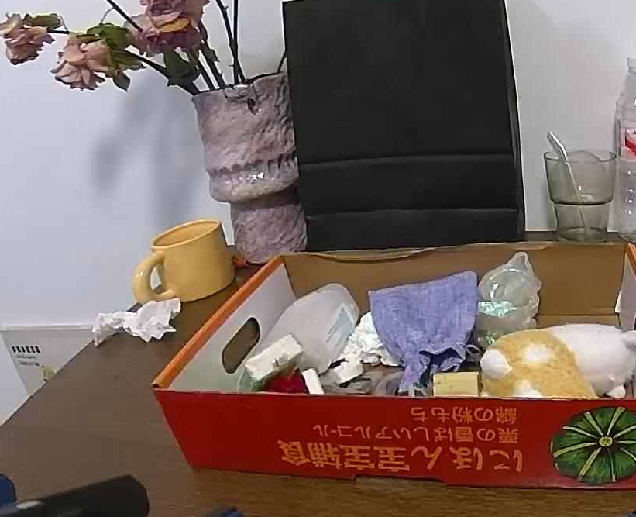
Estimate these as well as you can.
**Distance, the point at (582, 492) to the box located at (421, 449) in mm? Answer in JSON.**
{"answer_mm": 102}

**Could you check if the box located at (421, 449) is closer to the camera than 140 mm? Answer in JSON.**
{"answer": false}

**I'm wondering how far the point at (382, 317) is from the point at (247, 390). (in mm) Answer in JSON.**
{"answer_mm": 131}

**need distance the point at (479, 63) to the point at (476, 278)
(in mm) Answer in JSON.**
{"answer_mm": 239}

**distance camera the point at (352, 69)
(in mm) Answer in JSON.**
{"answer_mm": 631}

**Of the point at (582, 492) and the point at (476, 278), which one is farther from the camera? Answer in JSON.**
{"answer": "point at (476, 278)"}

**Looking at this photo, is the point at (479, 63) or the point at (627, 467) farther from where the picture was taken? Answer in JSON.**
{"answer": "point at (479, 63)"}

